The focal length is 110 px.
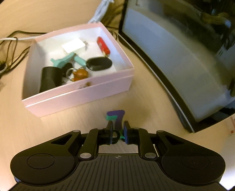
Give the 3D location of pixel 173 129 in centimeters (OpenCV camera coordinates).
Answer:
(12.2, 7.2, 21.5)

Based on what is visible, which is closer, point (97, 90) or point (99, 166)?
point (99, 166)

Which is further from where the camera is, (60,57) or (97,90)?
(60,57)

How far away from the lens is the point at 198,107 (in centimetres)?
15.9

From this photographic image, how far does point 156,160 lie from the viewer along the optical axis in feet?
0.18

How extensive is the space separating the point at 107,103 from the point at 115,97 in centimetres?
2.1

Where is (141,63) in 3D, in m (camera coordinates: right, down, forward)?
(0.064, -0.094, 0.296)

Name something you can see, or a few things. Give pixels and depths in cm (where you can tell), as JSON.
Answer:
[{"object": "pink box", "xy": [82, 94], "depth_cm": 17.4}, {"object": "purple cab", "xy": [117, 116]}]

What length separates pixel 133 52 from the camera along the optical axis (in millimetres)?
313

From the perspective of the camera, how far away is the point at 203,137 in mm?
216

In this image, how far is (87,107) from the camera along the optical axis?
205mm

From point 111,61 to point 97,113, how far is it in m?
0.13

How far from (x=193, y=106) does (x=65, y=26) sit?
1.328 feet

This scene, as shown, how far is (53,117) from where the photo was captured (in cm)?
18.0

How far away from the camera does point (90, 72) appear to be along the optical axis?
9.60 inches

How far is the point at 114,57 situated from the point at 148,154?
0.22 metres

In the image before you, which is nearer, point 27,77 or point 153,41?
point 27,77

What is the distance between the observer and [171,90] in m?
0.21
